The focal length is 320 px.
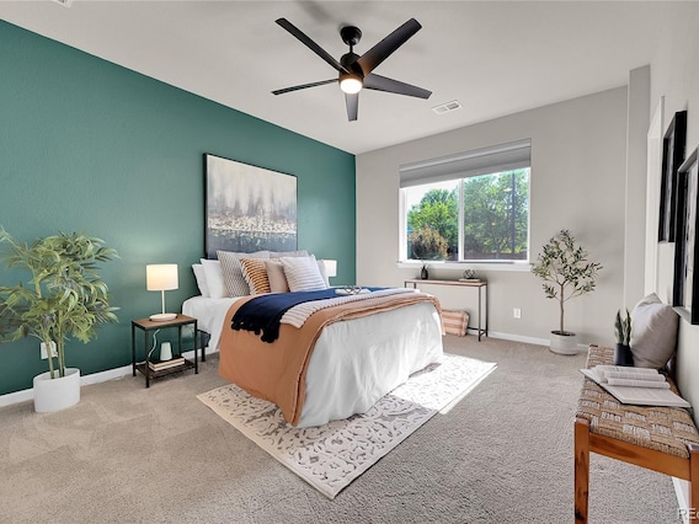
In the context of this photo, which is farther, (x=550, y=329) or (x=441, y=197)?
(x=441, y=197)

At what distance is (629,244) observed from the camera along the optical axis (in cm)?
289

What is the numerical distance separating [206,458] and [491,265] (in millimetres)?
3685

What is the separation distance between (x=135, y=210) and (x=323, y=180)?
8.57ft

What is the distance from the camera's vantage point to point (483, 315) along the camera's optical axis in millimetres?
4245

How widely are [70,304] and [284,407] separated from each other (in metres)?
1.62

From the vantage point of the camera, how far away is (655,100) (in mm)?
2483

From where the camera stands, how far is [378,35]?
2.52 m

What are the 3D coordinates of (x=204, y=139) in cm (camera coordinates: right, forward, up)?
(-158, 364, 135)

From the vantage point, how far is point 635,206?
287 cm

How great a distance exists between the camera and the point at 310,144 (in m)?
4.86

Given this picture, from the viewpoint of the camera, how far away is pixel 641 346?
1530 millimetres

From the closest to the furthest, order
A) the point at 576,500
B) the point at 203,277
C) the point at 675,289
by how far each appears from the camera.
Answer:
the point at 576,500 → the point at 675,289 → the point at 203,277

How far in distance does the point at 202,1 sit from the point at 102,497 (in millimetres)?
2912

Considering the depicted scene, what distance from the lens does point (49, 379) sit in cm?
243

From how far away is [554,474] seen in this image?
1.58m

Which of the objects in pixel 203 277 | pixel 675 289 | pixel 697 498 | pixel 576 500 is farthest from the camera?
pixel 203 277

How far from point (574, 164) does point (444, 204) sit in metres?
1.66

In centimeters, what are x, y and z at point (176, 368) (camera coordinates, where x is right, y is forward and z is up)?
(-153, 295, -95)

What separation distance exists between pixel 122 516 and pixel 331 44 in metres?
3.23

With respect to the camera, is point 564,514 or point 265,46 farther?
point 265,46

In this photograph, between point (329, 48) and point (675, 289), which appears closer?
point (675, 289)

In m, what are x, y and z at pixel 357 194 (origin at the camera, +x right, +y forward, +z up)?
(0.15, 5.64, 1.17)
